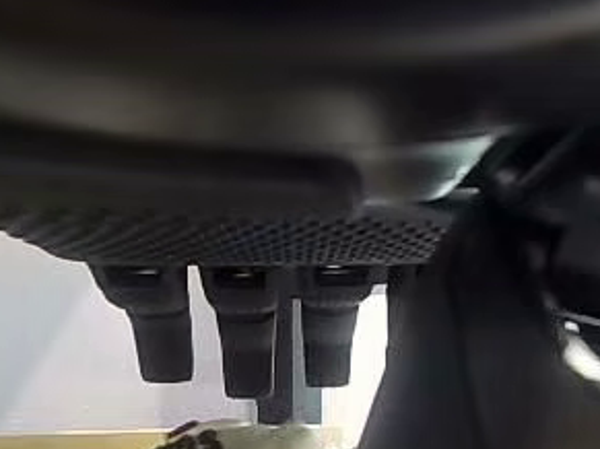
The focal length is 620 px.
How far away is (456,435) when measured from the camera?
0.06 m

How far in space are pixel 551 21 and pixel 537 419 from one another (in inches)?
1.29

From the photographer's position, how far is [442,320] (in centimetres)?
6.2

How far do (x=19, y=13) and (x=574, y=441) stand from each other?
0.06 meters

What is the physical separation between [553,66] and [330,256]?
43 millimetres

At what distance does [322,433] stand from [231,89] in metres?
0.09

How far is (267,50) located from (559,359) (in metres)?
0.04

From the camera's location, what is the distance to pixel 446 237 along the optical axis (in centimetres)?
6.7

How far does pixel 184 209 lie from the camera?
67 millimetres

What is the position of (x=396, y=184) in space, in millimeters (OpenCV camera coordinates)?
(10, -4, 63)

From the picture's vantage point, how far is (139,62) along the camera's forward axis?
54 mm

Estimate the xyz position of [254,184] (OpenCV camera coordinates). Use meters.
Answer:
(-0.004, -0.004, 0.061)

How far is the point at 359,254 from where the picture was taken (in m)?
0.09

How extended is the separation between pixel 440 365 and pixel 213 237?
3.3 centimetres

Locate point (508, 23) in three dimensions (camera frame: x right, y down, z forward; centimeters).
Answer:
(1.6, -1.5, 4.9)

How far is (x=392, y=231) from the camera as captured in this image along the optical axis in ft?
0.26

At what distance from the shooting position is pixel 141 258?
90 millimetres

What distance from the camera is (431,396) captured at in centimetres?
6.2
